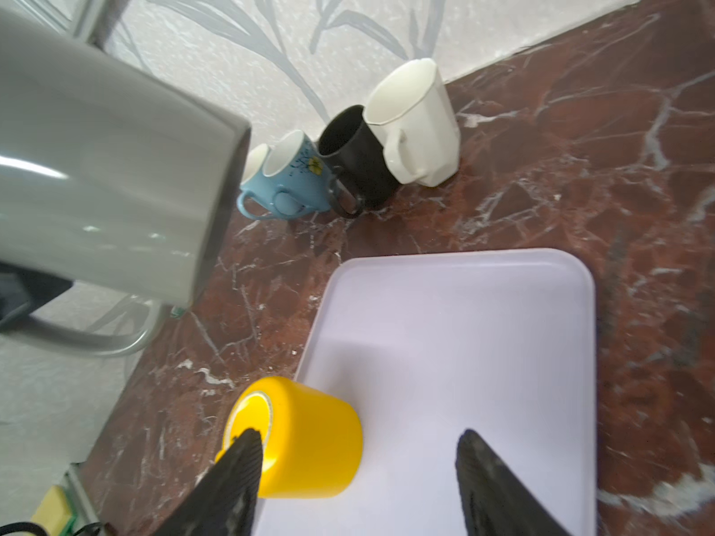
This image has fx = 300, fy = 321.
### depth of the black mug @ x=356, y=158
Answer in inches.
The distance from the camera to the black mug @ x=356, y=158 is 14.6 inches.

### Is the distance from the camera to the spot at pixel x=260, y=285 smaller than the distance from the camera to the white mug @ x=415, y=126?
No.

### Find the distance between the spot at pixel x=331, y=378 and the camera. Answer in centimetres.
The range from the camera to the spot at pixel x=331, y=378 is 33.1 centimetres.

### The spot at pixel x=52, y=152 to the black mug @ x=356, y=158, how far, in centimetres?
The Euclidean distance from the spot at pixel x=52, y=152 to the black mug @ x=356, y=158 measures 31.2 centimetres.

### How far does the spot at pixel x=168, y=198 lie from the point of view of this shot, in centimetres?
The depth of the spot at pixel x=168, y=198 is 9.9 centimetres.

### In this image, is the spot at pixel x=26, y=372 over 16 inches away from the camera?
Yes.

